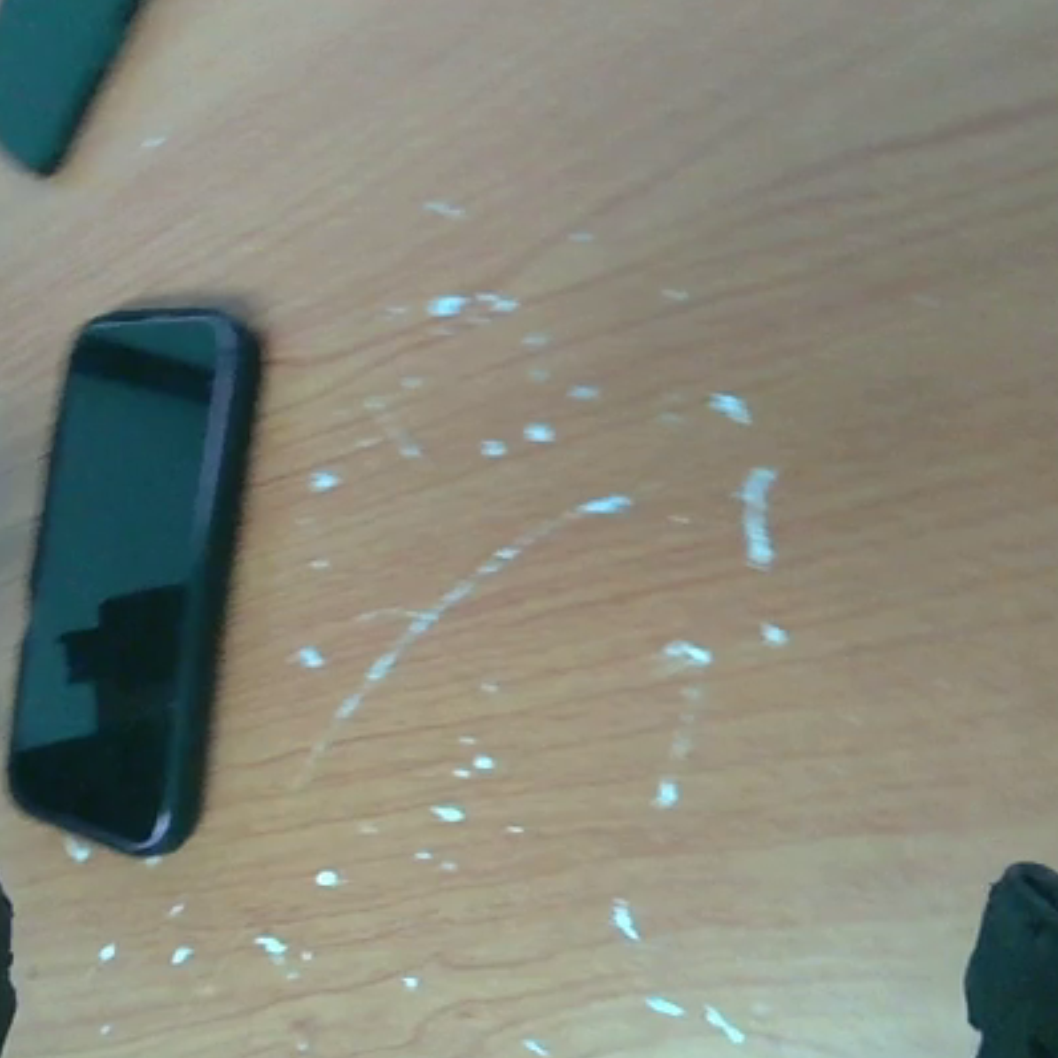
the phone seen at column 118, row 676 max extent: 15 centimeters
